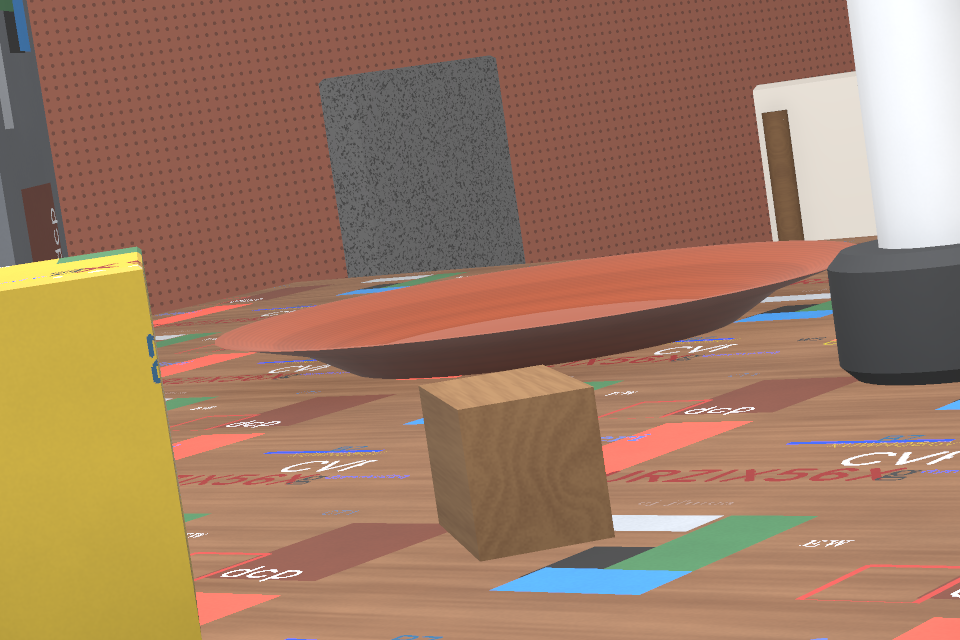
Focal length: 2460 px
Guess how far the block seen at [517, 461] is from the lens. Answer in a sentence. Measured from the camera, the block seen at [517, 461] is 19.6 inches away.
Guess how far the plate seen at [538, 307] is from the lens. Answer in a sentence. Measured from the camera, the plate seen at [538, 307] is 37.0 inches away.
Guess how far the spot at pixel [464, 79] is from the lens. Answer in a sentence. Measured from the camera, the spot at pixel [464, 79] is 100.4 inches away.
Guess how far the spot at pixel [455, 50] is from the lens. Answer in a sentence. Measured from the camera, the spot at pixel [455, 50] is 188.4 inches away.
Guess how far the spot at pixel [207, 348] is from the lens. Answer in a sentence. Measured from the camera, the spot at pixel [207, 348] is 40.5 inches away.
Guess how far the spot at pixel [59, 566] is from the lens. Answer in a sentence. Measured from the camera, the spot at pixel [59, 566] is 17.8 inches away.
If you stretched a string from the block seen at [517, 461] straight to the spot at pixel [464, 79], how long would it be? Reply in plain English. Straight-line distance, the block seen at [517, 461] to the spot at pixel [464, 79]: 81.6 inches.
